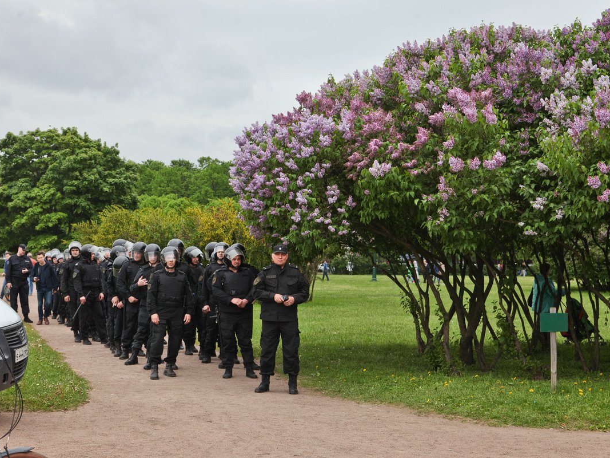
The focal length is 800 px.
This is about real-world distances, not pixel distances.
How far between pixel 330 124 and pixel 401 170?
4.44ft

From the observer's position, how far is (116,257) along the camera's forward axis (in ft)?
53.9

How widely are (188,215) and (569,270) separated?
56.3 ft

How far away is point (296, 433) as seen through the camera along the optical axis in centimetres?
844

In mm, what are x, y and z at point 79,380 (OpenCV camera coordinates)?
(-3292, 2213, 11612)

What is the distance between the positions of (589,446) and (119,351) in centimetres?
1004

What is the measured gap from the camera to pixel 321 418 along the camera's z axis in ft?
30.9

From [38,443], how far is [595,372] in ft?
30.5

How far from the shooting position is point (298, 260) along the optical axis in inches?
511

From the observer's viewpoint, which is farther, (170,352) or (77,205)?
(77,205)

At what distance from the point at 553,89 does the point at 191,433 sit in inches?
294

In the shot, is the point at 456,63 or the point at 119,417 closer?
the point at 119,417

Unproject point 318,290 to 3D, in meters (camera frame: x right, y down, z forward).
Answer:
(0.74, 3.31, 42.90)

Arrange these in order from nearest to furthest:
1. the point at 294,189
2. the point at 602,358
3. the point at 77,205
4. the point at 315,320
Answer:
the point at 294,189 < the point at 602,358 < the point at 315,320 < the point at 77,205

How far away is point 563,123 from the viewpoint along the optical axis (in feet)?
36.1

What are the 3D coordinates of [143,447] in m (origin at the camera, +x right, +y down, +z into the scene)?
(-1.55, 2.10, 7.66)

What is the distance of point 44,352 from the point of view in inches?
594

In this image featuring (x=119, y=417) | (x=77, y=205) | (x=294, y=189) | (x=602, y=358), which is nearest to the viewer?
(x=119, y=417)

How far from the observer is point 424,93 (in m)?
12.1

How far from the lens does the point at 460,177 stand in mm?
11087

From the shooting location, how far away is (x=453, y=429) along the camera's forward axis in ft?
29.0

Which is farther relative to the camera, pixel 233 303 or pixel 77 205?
pixel 77 205

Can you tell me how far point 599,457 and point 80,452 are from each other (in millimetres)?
4847
